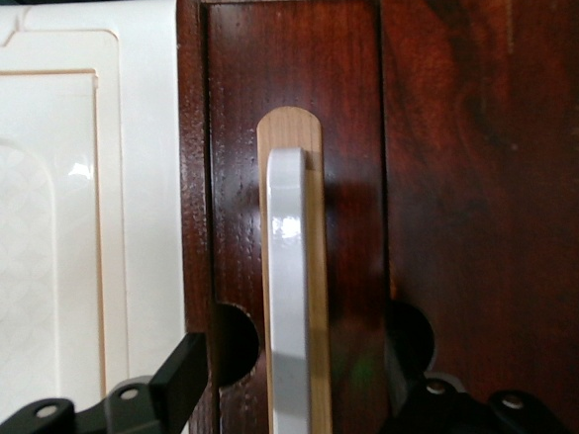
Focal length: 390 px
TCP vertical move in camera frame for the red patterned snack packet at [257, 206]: can't see any red patterned snack packet
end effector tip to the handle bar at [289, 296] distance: 2.2 cm
